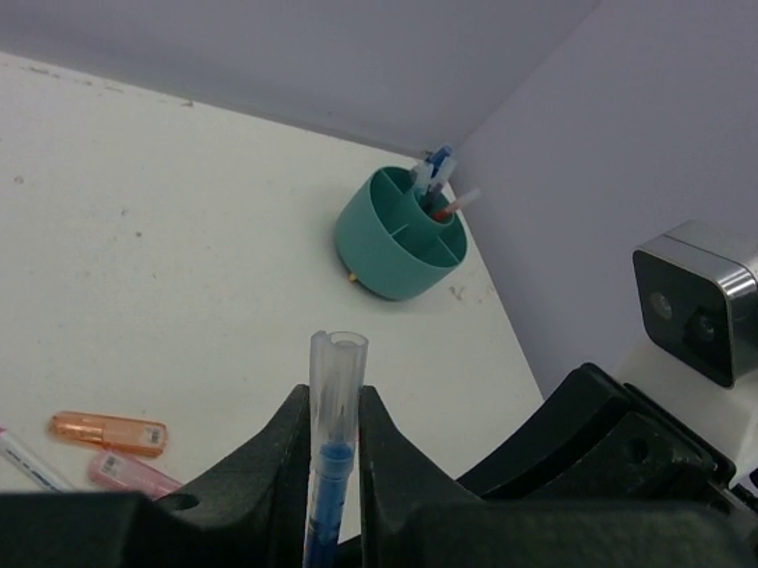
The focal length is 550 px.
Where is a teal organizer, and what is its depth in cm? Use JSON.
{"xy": [395, 247], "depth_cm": 59.3}
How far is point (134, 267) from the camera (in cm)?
50.6
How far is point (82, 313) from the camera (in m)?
0.457
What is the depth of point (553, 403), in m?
0.192
